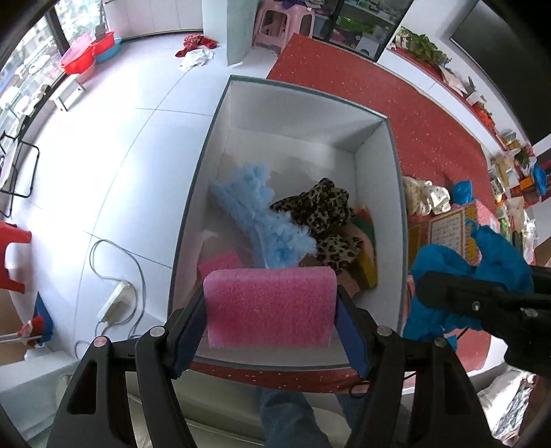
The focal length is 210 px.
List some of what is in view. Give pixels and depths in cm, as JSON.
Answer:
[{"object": "pink sponge", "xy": [270, 306], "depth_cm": 9.6}, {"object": "white box", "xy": [213, 138], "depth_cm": 17.8}]

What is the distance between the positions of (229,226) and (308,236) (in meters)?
0.092

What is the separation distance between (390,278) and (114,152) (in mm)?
1204

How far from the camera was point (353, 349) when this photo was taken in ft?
0.241

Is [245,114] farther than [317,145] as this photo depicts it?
No

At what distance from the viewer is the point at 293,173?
10.70 inches

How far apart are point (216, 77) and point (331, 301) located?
135.7 centimetres

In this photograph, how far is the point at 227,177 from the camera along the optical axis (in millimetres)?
258

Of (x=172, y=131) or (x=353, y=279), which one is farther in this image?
(x=172, y=131)

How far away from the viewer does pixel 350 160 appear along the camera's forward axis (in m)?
0.290

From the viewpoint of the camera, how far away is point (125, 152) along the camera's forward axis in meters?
0.810

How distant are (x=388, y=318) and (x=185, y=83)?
1396mm

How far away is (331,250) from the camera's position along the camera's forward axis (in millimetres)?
206

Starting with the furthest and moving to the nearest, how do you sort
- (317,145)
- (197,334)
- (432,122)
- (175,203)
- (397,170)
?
(175,203), (432,122), (317,145), (397,170), (197,334)

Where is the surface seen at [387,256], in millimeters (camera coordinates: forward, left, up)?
(194, -121, -22)

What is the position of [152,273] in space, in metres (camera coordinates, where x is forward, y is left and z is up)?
(0.719, 0.455, -0.146)

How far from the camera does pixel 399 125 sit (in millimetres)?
342

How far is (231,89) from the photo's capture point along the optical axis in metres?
0.193
